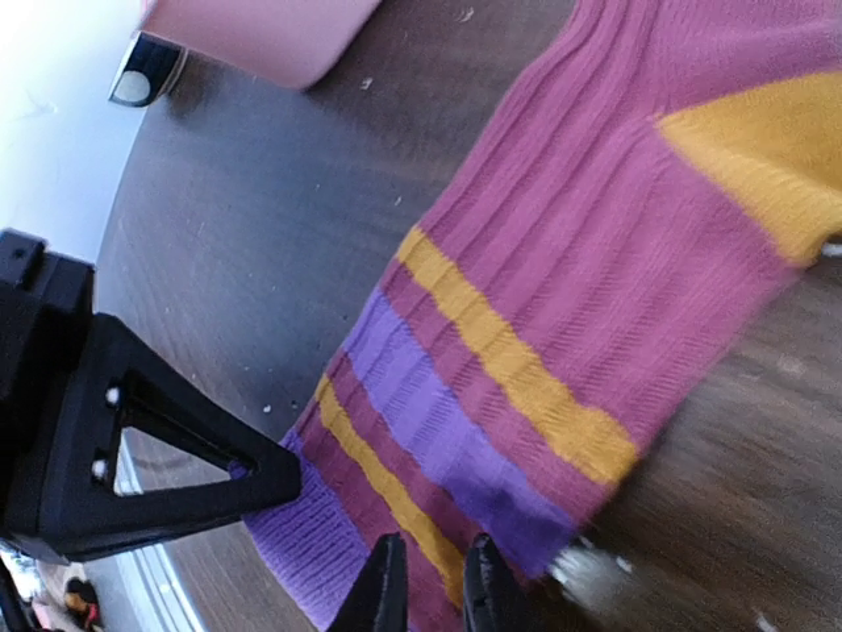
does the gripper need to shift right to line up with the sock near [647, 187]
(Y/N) Y
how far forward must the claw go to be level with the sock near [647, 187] approx. 2.7 centimetres
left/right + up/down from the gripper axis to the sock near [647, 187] 4.6 centimetres right, 7.7 centimetres up
